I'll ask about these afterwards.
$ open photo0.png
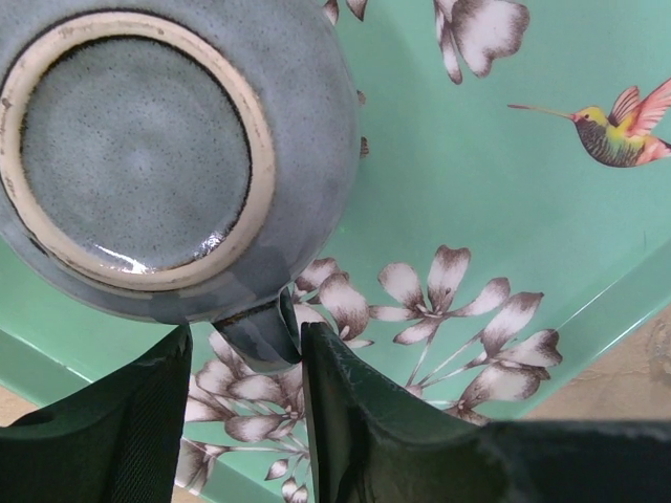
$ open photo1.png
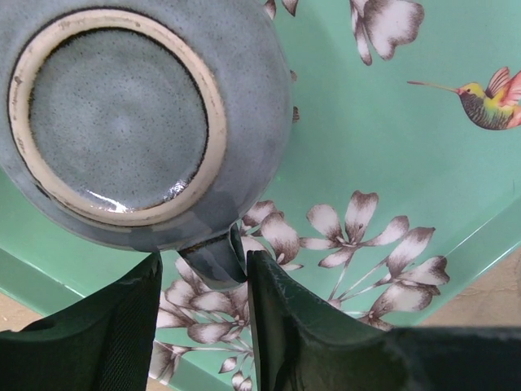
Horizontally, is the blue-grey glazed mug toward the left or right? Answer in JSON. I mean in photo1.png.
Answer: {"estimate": "left"}
